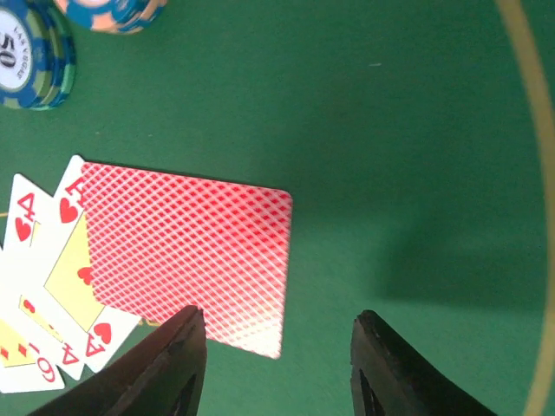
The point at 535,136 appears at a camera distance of 8.0 cm.
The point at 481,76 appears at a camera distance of 8.1 cm.
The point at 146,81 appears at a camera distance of 11.5 cm.
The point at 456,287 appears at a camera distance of 9.5 cm.
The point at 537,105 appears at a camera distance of 7.9 cm.
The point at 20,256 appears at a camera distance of 16.3 cm.
